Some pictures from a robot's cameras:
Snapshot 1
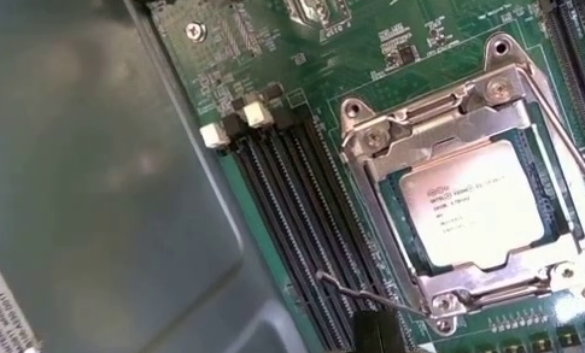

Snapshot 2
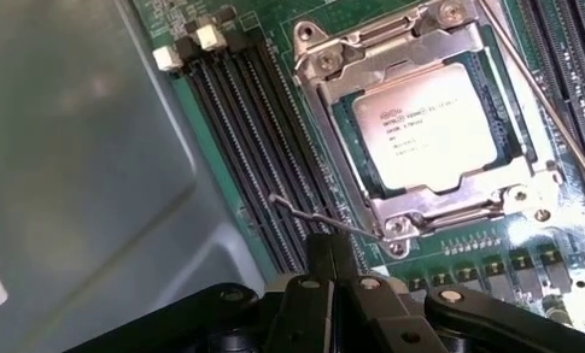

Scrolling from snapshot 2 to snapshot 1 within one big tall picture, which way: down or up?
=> up
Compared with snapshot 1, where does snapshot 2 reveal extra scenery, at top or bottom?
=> bottom
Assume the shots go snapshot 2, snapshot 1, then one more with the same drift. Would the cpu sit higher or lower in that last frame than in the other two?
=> lower
